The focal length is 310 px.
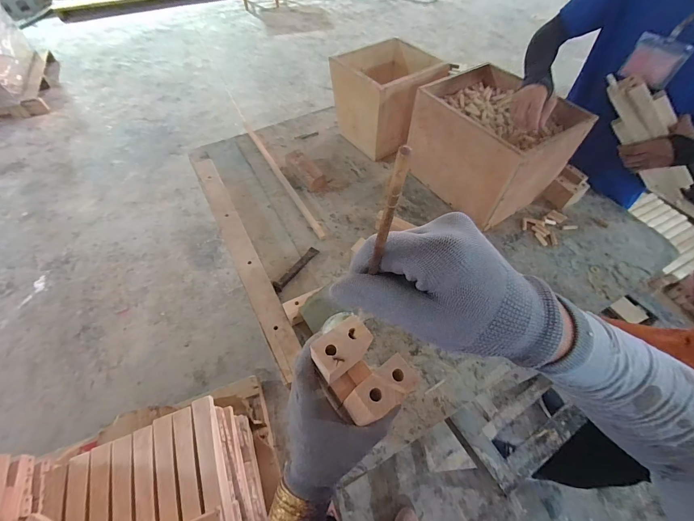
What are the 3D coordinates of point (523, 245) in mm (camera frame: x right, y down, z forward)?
(454, -40, 796)

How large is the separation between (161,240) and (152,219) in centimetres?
22.7

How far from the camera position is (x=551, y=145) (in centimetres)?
65.4

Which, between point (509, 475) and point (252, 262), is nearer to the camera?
point (509, 475)

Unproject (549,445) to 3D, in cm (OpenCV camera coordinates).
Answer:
(37.9, 34.4, 57.9)

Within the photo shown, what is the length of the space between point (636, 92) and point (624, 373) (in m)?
0.794

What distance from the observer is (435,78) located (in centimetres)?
84.7

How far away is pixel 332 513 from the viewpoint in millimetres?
1079

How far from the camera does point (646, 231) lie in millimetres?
815

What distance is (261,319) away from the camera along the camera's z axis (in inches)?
25.03

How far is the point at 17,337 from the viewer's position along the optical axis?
1.491m

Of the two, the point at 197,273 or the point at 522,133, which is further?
the point at 197,273

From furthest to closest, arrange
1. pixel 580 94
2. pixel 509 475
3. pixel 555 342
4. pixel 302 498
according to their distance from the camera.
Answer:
pixel 580 94
pixel 509 475
pixel 302 498
pixel 555 342

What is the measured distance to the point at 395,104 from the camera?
2.793 feet

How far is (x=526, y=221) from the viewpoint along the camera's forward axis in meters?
0.833

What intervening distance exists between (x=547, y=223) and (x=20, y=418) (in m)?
2.096

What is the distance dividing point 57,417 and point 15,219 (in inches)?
58.89

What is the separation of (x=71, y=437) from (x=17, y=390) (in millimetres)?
378

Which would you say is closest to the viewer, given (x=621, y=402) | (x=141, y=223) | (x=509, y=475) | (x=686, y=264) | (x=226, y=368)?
(x=621, y=402)

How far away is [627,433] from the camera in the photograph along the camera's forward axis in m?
0.218

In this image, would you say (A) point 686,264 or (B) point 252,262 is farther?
(A) point 686,264

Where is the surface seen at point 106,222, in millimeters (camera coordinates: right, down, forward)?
(-1532, -242, 1968)

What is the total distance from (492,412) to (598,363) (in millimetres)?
1048
